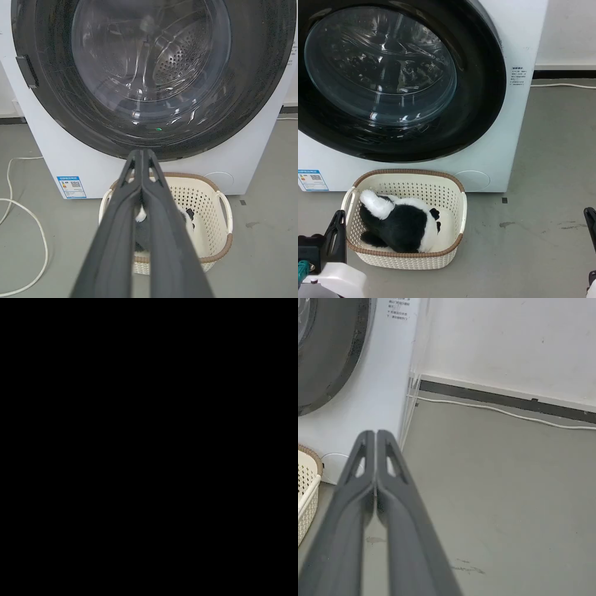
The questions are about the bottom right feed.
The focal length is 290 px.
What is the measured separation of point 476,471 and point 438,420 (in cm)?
22.6

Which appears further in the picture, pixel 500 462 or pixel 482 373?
pixel 482 373

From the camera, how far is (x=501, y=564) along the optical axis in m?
0.67

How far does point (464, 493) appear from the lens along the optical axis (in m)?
0.79

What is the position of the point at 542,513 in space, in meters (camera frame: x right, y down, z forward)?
(0.224, 0.157, 0.799)

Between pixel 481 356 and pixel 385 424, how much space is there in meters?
0.57

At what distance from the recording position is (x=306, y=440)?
22.23 inches

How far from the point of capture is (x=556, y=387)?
3.443ft

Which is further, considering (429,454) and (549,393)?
(549,393)

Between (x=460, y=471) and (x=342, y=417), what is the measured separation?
411 mm

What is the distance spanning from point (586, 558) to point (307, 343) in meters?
0.72

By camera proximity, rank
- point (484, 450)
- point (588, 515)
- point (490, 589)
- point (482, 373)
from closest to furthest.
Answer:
1. point (490, 589)
2. point (588, 515)
3. point (484, 450)
4. point (482, 373)

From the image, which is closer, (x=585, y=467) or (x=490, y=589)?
(x=490, y=589)

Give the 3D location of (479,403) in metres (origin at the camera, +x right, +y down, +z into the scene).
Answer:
(0.113, -0.159, 1.093)

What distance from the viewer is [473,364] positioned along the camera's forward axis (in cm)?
100.3

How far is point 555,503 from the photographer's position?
0.83m

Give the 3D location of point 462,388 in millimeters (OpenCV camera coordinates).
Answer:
(54, -208, 1058)

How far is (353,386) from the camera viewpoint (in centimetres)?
46.8

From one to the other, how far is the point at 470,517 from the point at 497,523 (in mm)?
61

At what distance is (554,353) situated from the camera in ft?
3.19

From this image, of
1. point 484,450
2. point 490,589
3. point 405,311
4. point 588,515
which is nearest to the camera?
point 405,311

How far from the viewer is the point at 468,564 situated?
64.9 cm

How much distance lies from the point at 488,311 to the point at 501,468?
1.509ft
